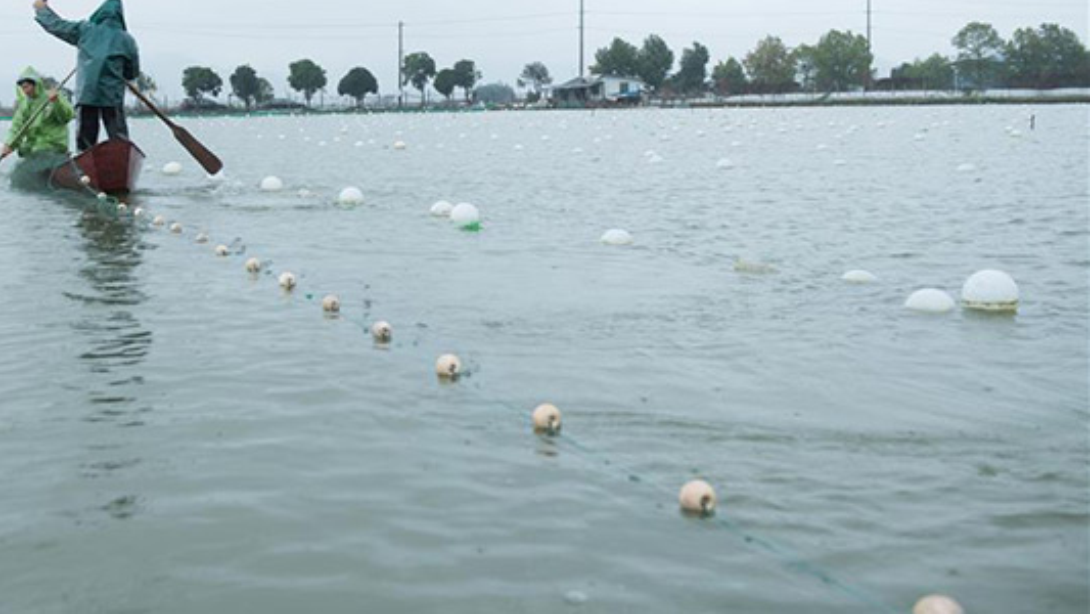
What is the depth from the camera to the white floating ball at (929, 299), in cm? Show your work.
Edge pixels: (902, 303), (956, 303)
Actual size across the line of sight ≈ 39.6 cm
Size in the image = 956 - 902 = 54 px
Focal length ≈ 1130 px
Distance from the camera = focal length · actual size / size in the image = 1130 · 39.6 / 54 = 828.7 cm
